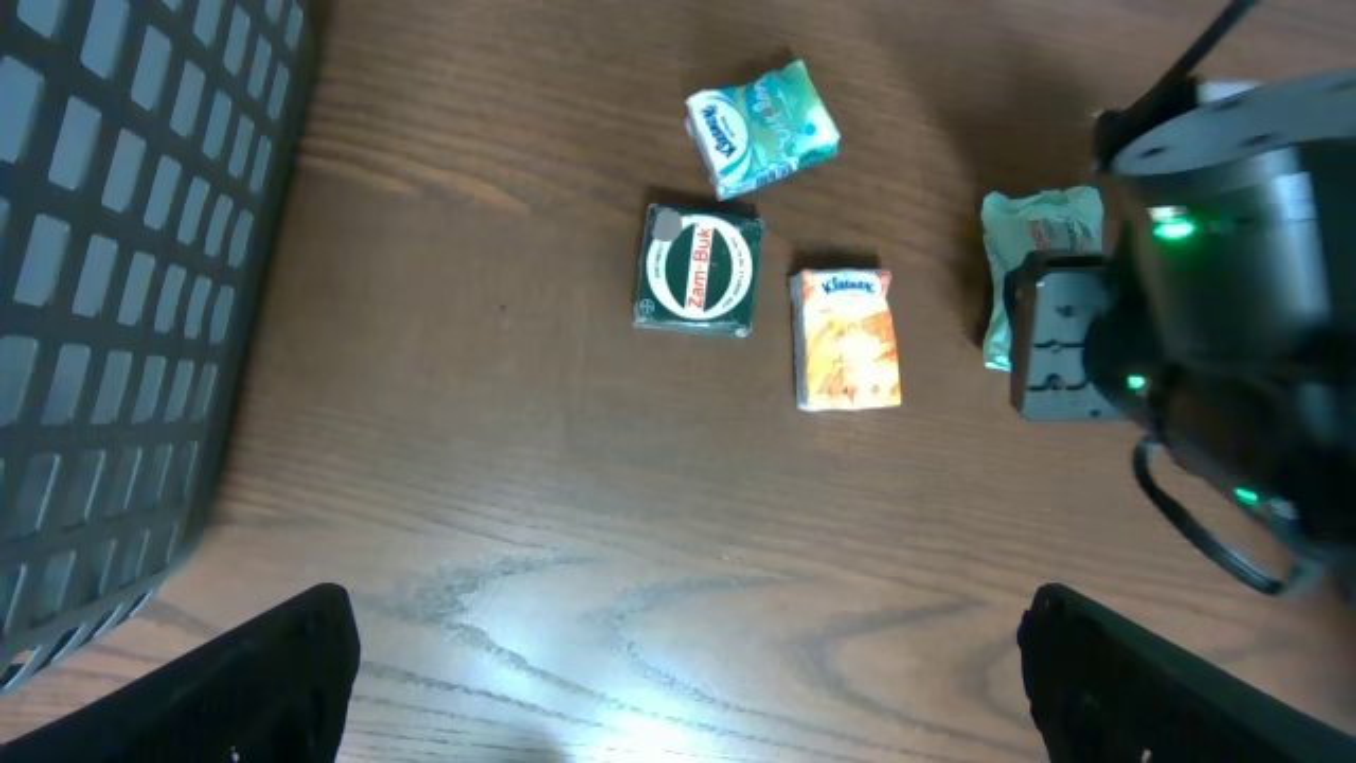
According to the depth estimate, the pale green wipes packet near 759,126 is 0.357 m from the camera.
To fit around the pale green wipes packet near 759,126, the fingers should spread 0.070 m.
